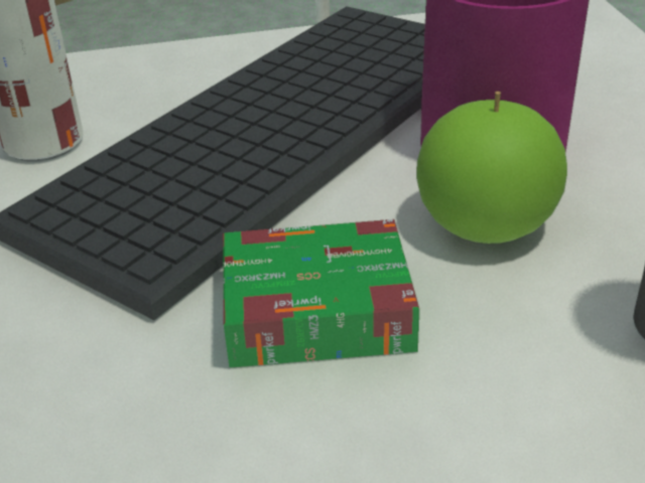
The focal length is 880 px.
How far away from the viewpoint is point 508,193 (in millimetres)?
428

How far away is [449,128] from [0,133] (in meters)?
0.290

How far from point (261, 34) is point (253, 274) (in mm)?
346

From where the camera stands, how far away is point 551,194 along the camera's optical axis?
0.438 m

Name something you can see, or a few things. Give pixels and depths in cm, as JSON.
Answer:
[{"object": "keyboard", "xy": [223, 162], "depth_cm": 51.6}, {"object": "box", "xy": [317, 294], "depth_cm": 39.9}]

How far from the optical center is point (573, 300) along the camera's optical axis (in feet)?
1.419

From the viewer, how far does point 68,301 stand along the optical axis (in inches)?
17.47

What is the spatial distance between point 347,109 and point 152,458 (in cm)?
28.6

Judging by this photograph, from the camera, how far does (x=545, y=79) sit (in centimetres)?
48.4

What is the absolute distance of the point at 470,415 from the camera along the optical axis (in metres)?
0.375

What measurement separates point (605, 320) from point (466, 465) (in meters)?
0.114

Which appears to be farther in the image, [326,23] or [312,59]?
[326,23]

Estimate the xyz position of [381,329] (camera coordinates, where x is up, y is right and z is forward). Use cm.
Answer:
(-4.0, 2.6, 39.5)

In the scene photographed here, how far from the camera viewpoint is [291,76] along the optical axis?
23.82 inches

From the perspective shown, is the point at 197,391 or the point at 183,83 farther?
the point at 183,83

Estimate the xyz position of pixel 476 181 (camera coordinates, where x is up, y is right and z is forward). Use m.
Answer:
(0.029, 0.074, 0.428)

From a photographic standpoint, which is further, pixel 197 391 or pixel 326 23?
pixel 326 23

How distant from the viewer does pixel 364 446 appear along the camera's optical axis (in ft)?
1.191
